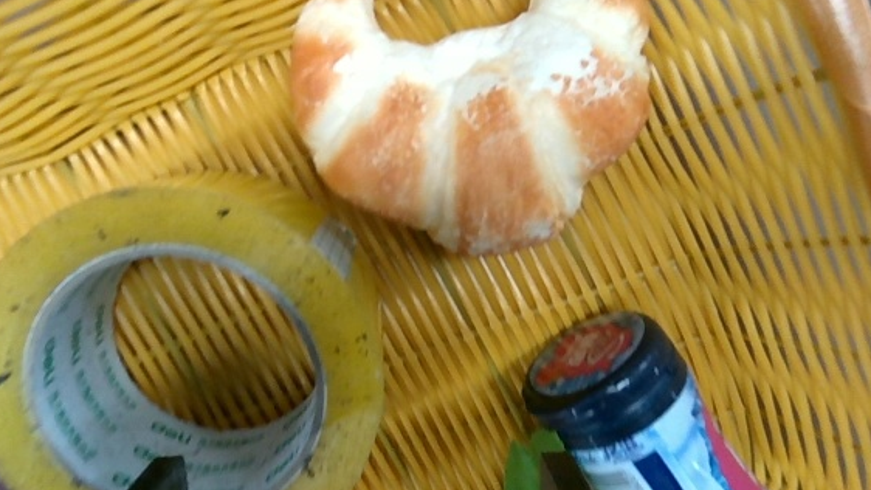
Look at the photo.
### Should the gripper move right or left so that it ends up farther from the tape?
Right

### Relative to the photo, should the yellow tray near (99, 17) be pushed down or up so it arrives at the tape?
Down

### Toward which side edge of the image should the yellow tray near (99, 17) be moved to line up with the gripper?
Right

